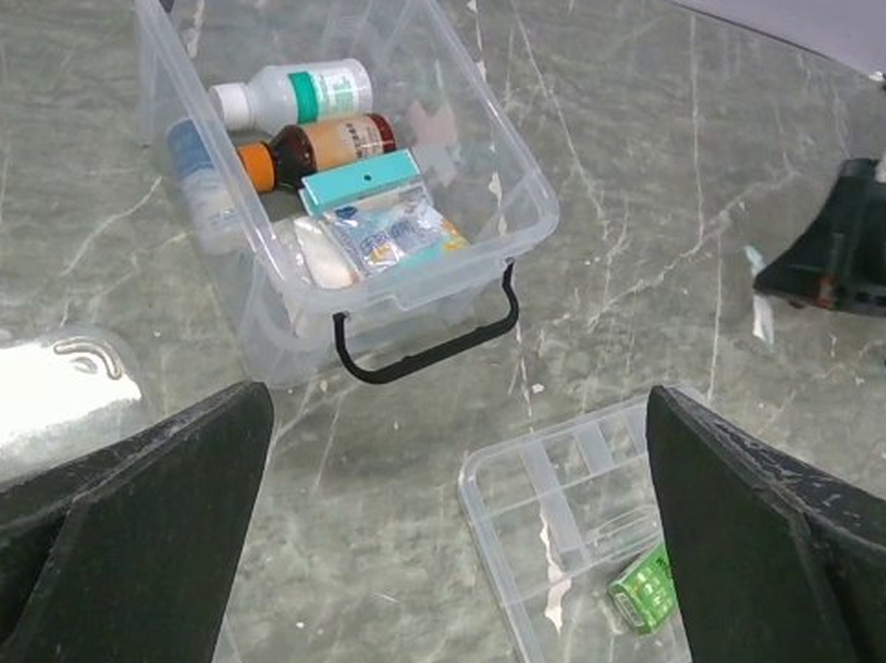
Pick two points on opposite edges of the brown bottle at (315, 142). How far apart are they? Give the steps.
True size ≈ 3.0 cm
Opposite edges: (308, 125), (326, 169)
Size in the image = √((326 - 308)² + (169 - 125)²) = 48 px
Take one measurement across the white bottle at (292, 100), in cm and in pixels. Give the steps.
True size ≈ 3.8 cm
Opposite edges: (285, 66), (298, 124)
Size in the image = √((298 - 285)² + (124 - 66)²) = 59 px
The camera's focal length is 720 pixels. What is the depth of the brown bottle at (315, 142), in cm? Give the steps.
Distance from the camera = focal length · true size / size in the image = 720 · 3.0 / 48 = 45.0 cm
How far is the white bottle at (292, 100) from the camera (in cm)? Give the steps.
Distance from the camera = focal length · true size / size in the image = 720 · 3.8 / 59 = 46.4 cm
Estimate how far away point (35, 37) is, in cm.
44.2
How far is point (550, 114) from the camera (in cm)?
61.4
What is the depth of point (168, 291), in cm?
40.9
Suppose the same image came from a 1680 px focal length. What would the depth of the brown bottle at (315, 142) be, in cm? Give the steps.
Distance from the camera = focal length · true size / size in the image = 1680 · 3.0 / 48 = 105.0 cm
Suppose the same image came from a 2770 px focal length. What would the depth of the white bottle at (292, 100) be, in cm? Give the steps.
Distance from the camera = focal length · true size / size in the image = 2770 · 3.8 / 59 = 178.4 cm
